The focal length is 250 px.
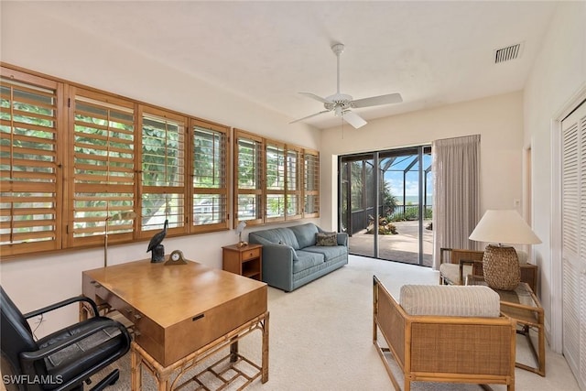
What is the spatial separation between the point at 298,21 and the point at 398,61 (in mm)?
1412

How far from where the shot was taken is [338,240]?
5074mm

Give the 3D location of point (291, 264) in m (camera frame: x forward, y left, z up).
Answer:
(3.61, 0.02, -0.99)

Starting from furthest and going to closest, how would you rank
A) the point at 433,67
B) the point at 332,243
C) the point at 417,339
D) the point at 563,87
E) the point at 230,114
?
the point at 332,243, the point at 230,114, the point at 433,67, the point at 563,87, the point at 417,339

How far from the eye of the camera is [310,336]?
252cm

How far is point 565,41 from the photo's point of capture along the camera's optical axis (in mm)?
2025

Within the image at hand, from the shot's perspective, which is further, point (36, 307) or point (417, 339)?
point (36, 307)

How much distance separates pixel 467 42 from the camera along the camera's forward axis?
267 cm

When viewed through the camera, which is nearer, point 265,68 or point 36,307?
point 36,307

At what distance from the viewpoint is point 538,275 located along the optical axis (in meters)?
2.73

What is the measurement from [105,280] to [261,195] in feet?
8.90

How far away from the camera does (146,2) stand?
213 cm

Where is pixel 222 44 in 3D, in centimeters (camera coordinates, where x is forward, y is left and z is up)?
(271, 75, 163)

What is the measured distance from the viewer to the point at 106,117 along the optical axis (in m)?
2.62

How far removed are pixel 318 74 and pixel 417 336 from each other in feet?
10.2

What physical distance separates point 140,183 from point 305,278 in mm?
2604

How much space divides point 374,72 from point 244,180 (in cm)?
247

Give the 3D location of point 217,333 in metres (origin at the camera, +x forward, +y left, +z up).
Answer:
(1.53, 0.46, -0.84)

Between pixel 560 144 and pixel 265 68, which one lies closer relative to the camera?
pixel 560 144

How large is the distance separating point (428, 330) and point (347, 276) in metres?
2.87

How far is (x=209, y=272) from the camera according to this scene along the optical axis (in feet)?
7.31

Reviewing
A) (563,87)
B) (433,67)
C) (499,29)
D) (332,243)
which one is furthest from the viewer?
(332,243)

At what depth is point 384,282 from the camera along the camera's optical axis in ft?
13.6
